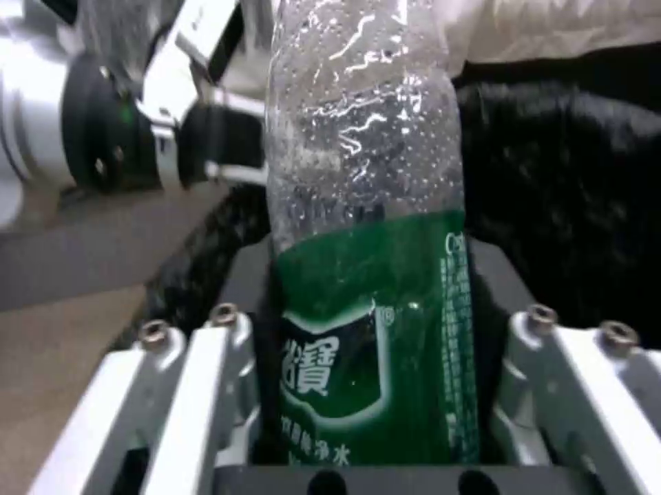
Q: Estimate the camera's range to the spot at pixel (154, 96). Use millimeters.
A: approx. 200 millimeters
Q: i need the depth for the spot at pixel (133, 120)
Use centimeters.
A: approx. 20.1 centimeters
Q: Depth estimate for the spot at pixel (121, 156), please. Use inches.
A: approx. 8.2 inches
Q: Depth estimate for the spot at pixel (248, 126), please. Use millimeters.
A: approx. 204 millimeters
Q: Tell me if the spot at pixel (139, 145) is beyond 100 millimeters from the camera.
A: yes
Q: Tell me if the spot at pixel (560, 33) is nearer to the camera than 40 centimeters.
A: no
